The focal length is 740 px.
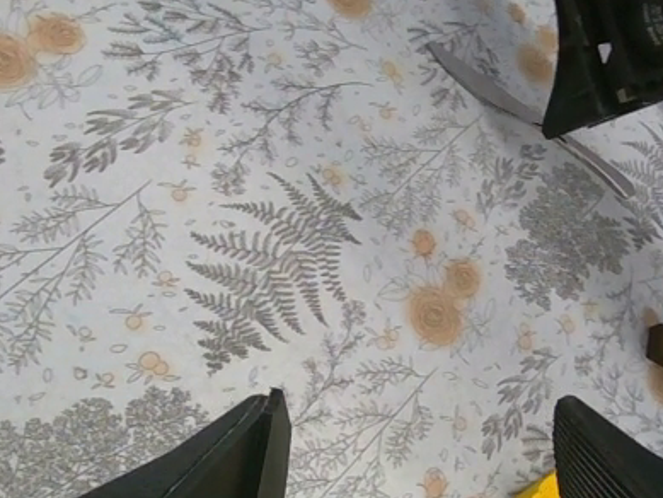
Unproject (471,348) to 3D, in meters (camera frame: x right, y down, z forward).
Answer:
(0.101, 0.072, 0.514)

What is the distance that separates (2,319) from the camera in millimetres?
409

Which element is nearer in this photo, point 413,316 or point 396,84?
point 413,316

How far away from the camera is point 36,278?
0.42 meters

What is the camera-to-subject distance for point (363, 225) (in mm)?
520

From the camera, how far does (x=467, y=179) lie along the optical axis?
0.57m

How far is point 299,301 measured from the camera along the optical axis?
478mm

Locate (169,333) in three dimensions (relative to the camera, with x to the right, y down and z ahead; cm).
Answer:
(-9.2, 5.0, 43.9)

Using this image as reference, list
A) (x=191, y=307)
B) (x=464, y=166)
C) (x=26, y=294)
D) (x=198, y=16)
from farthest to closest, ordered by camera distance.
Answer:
(x=464, y=166)
(x=198, y=16)
(x=191, y=307)
(x=26, y=294)

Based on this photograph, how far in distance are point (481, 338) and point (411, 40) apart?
0.833ft

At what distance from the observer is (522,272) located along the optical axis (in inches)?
22.05

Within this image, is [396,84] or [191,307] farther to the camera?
[396,84]

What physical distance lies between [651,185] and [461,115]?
0.21 m

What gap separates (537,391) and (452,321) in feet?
0.28

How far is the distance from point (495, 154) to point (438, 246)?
4.34 inches

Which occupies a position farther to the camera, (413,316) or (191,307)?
(413,316)

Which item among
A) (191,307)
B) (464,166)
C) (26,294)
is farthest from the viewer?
(464,166)

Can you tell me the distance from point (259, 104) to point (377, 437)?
0.24 meters

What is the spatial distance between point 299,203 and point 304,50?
0.13 metres

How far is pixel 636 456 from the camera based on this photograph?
9.9cm

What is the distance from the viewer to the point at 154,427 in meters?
0.41

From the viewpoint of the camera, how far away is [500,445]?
49.2 centimetres

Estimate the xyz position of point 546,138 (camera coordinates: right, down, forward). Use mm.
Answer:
(187, -95, 627)
